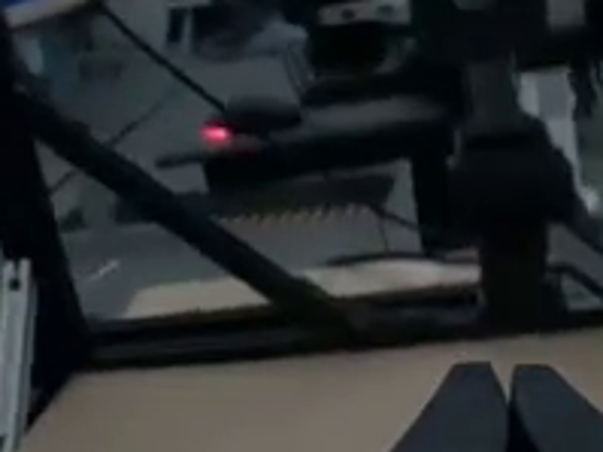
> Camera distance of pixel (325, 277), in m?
Roughly 0.854 m from the viewpoint.
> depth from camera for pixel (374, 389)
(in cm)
It's roughly 68.2 cm from the lens.
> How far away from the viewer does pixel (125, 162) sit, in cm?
Depth: 74.2 cm.
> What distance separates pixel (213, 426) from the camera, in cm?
68.3 cm, roughly.
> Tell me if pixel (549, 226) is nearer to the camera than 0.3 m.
no
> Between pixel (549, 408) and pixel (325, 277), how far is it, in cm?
Looks like 76.4 cm.
